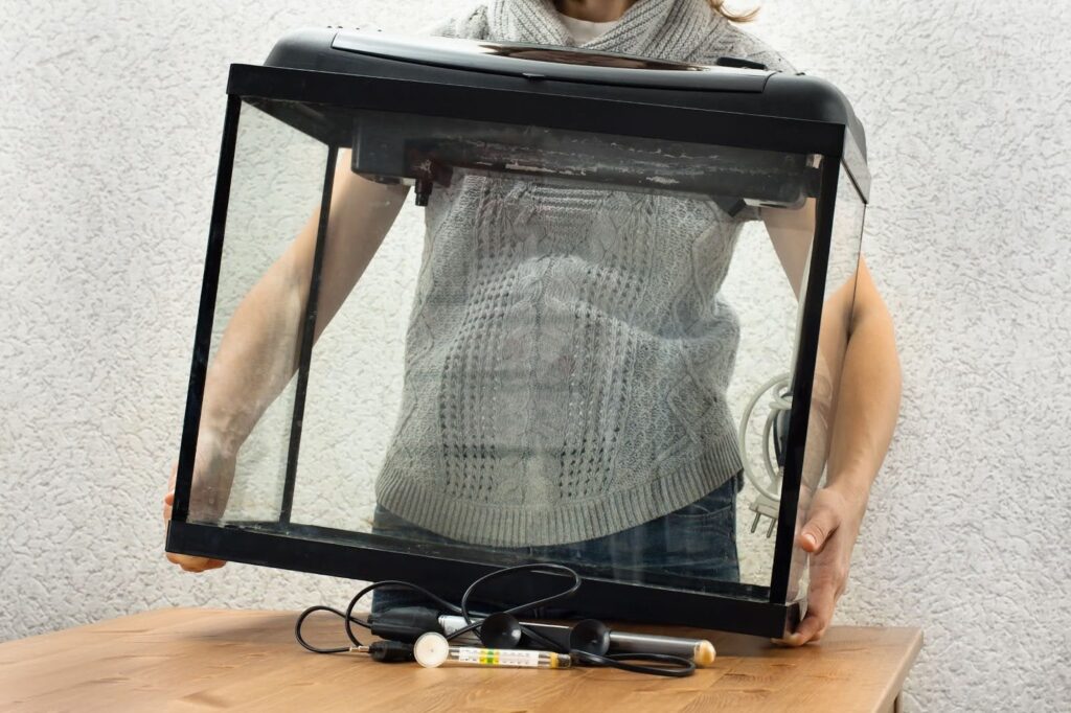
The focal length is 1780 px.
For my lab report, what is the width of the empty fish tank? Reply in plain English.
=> Just about 0.5 m.
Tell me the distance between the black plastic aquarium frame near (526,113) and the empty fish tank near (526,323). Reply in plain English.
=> approx 0.2 m
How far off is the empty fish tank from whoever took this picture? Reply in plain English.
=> I'd estimate 1.5 m.
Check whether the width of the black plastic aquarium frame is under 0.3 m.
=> Nope.
